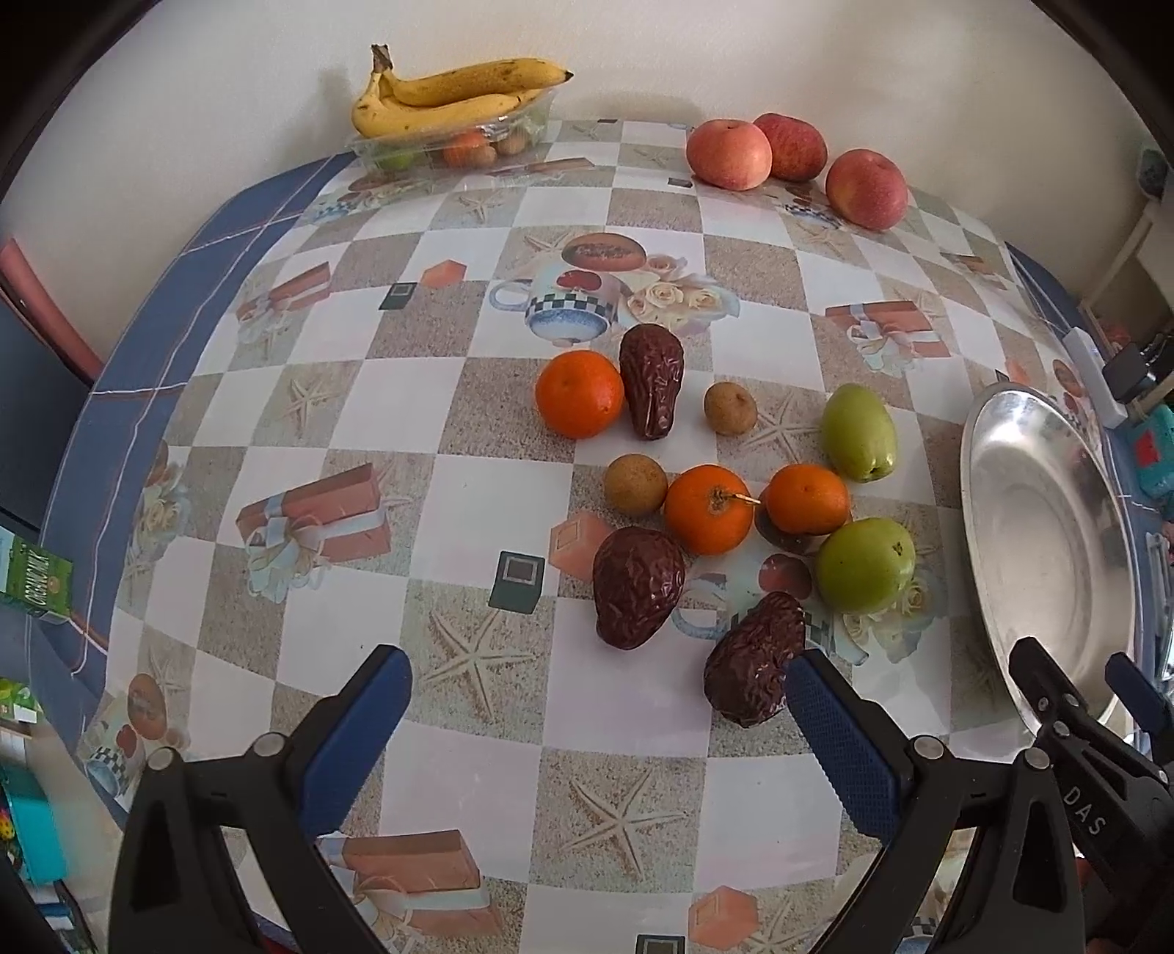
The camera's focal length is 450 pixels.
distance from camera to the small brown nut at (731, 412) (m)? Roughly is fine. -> 0.19 m, roughly.
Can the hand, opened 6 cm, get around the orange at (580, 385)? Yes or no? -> yes
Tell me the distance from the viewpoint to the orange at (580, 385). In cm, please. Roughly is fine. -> The orange at (580, 385) sits about 18 cm away.
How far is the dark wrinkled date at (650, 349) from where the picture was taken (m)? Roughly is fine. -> Maybe 0.19 m.
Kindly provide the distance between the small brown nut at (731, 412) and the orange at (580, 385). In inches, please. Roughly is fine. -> The distance is about 3 in.
